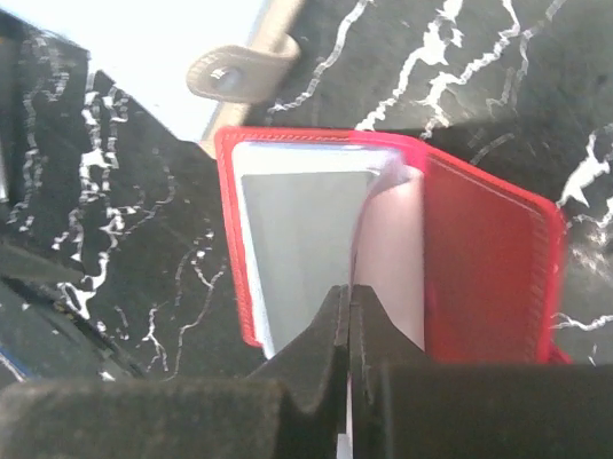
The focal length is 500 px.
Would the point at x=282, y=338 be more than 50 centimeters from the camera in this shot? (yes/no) No
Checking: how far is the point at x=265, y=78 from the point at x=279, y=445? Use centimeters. Best guess: 14.9 centimeters.
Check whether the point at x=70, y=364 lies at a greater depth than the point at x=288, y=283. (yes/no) Yes
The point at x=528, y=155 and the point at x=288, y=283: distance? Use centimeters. Close to 10.1 centimeters.
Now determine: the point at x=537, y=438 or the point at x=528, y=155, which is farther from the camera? The point at x=528, y=155 is the farther one.
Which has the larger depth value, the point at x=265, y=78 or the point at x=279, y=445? The point at x=265, y=78, I'd say.
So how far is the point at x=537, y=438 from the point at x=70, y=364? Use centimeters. About 37.5 centimeters, straight-line.
